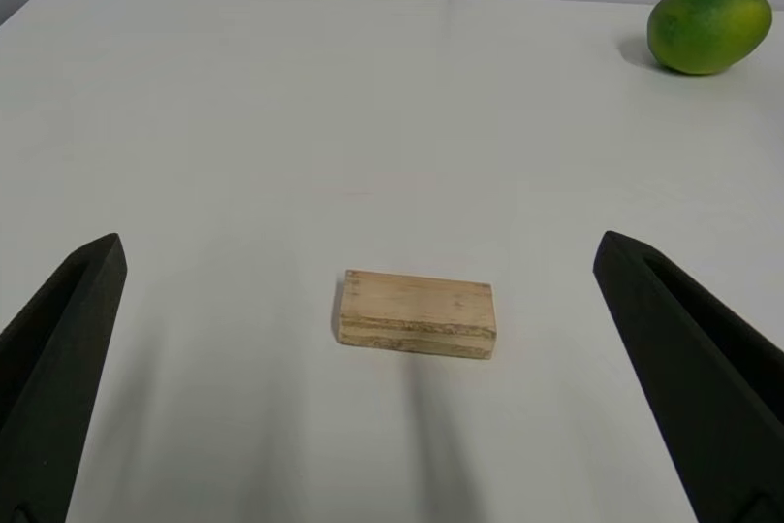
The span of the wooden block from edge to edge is 1.2 inches.
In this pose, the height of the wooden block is 0.6 inches.
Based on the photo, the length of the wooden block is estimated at 2.3 inches.
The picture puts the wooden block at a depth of 9.5 inches.
